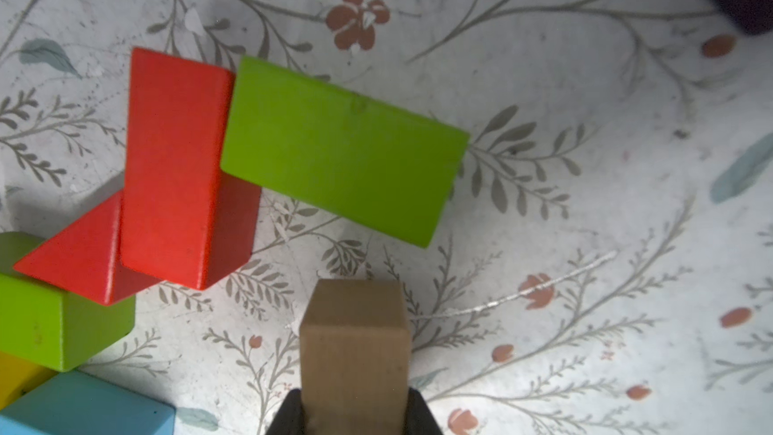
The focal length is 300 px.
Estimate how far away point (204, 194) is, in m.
0.085
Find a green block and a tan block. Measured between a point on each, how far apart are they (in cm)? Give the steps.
Green block: pixel (320, 143), depth ≈ 7.7 cm
Tan block: pixel (355, 330), depth ≈ 7.8 cm
Gap across the image ≈ 4.6 cm
Depth gap = 7.8 − 7.7 = 0.1 cm
Distance = √(gap across the image² + depth gap²) = √(4.6² + 0.1²) = 4.6 cm
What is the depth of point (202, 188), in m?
0.085
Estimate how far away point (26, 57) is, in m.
0.117
